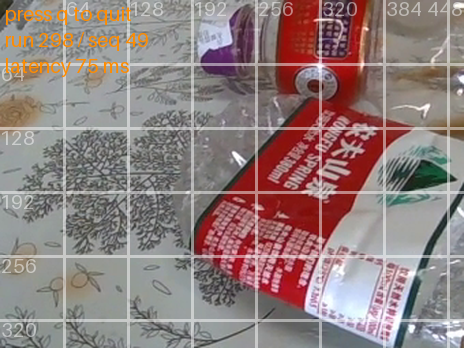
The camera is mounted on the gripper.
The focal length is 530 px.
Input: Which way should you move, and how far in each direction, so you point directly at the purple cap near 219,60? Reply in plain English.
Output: Slide 0.6 inches to the right and 0.0 inches up.
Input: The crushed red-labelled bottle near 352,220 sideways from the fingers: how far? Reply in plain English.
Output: That's 1.9 inches to the right.
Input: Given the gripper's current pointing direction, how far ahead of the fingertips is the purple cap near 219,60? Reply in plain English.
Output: It's 6.6 inches.
